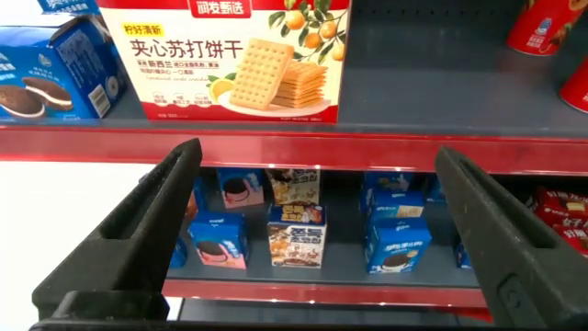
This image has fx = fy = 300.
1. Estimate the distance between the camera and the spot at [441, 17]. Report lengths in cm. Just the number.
50.1
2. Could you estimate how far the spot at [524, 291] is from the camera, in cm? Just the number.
7.6
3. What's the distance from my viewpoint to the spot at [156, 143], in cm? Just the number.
33.8
